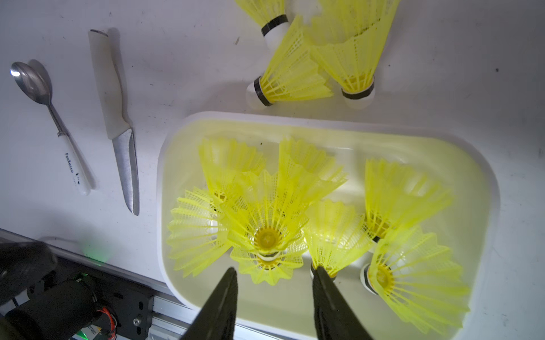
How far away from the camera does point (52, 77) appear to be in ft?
0.79

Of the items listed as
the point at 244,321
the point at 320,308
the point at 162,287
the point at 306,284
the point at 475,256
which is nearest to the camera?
the point at 320,308

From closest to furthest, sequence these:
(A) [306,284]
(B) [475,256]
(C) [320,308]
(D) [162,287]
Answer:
(C) [320,308]
(B) [475,256]
(A) [306,284]
(D) [162,287]

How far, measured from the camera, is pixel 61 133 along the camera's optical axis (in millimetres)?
242

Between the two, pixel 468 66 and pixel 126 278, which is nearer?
pixel 468 66

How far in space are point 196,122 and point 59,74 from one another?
238mm

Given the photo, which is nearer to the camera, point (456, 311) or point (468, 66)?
point (456, 311)

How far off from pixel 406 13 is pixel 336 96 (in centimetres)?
8.7

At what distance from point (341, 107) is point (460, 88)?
4.05 inches

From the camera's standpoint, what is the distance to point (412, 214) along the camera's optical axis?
15.2 cm

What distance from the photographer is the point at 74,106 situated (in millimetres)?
240

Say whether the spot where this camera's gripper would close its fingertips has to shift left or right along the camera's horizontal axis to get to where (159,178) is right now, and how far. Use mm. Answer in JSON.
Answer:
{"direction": "left", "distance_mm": 92}

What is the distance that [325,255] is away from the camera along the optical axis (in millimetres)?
180

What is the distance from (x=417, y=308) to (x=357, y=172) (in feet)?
0.36

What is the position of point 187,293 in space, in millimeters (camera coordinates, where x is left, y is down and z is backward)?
(75, 105, -173)

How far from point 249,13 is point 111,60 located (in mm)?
171

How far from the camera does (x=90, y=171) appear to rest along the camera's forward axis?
248 millimetres

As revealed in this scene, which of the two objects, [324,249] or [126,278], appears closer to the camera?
[324,249]

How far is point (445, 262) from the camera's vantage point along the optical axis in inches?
5.59

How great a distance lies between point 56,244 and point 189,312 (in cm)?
21.5

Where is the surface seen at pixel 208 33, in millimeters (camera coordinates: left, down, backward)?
(67, -135, -202)

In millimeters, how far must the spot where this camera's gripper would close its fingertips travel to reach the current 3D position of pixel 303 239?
97

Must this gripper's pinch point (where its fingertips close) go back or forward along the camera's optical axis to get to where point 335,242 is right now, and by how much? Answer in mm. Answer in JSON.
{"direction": "forward", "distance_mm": 89}

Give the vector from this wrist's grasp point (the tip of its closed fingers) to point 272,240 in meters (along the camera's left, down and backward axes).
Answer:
(0.000, 0.004, -0.062)

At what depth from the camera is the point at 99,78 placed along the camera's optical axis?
0.21 meters

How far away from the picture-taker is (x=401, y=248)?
0.535ft

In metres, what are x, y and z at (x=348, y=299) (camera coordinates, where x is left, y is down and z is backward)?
(-0.075, 0.117, -0.183)
